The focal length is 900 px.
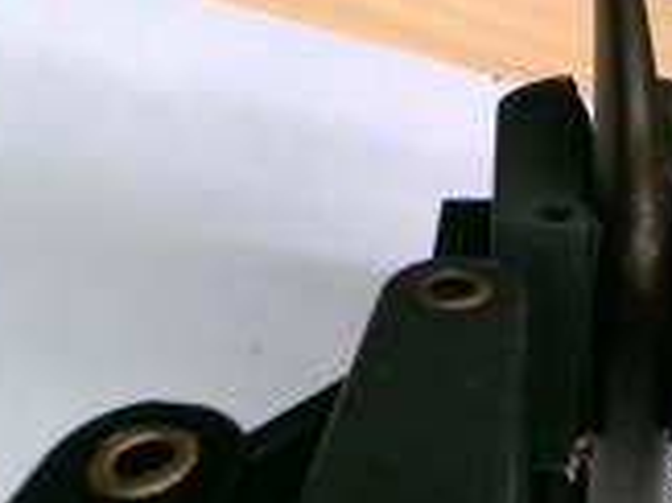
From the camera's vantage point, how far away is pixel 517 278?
0.076m

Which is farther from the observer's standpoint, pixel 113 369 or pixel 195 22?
pixel 195 22

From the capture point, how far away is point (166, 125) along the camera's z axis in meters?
0.266

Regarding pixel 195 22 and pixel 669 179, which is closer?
pixel 669 179

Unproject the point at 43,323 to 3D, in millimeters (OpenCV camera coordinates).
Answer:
(-67, 16, 236)

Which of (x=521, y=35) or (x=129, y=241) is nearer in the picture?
(x=129, y=241)

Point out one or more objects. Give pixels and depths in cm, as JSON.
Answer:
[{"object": "thin dark flat strip", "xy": [624, 175], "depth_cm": 8.4}]

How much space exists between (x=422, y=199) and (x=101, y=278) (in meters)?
0.097

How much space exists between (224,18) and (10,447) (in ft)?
0.440

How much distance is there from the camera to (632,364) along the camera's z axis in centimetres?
8.4

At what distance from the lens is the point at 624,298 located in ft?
0.269

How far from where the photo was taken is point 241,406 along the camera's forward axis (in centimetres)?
24.5

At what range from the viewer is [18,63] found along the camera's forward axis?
25.7 cm

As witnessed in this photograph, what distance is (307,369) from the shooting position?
25.5cm

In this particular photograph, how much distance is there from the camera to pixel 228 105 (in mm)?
275

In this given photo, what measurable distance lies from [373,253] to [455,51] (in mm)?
108

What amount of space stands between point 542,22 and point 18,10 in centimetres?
20.1

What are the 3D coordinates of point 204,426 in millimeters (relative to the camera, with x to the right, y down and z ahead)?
(-8, 12, 67)
